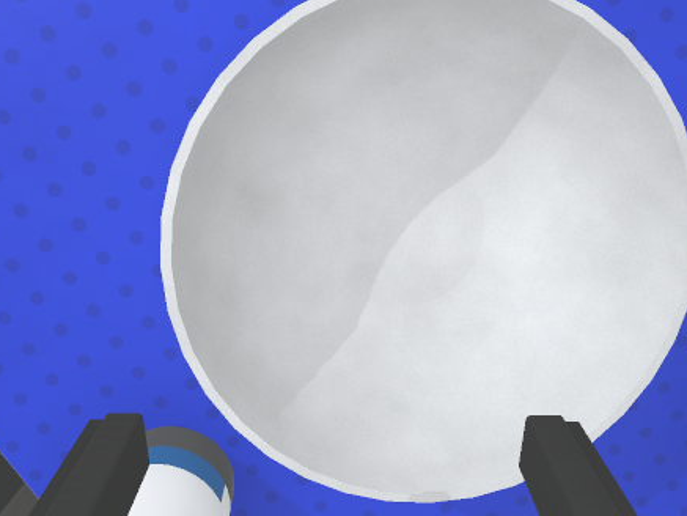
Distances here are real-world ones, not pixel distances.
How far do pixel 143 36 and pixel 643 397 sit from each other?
0.244 metres

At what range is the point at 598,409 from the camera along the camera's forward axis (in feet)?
0.585

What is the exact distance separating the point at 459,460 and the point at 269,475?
0.087m

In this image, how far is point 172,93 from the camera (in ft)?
0.656

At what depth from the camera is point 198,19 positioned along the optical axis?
0.195 meters

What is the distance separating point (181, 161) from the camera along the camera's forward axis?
0.489 ft

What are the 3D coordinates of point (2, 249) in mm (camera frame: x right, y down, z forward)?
(-128, -3, 207)

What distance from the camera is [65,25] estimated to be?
19.3 centimetres

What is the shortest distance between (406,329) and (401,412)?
1.28 inches

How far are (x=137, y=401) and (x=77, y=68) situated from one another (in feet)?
0.421

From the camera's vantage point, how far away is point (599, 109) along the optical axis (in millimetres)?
175

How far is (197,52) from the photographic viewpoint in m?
0.198

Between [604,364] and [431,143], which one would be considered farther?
[431,143]

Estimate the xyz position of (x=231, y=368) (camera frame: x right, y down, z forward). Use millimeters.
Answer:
(-35, 35, 177)

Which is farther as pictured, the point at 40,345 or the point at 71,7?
the point at 40,345

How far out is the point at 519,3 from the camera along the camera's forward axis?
0.153m
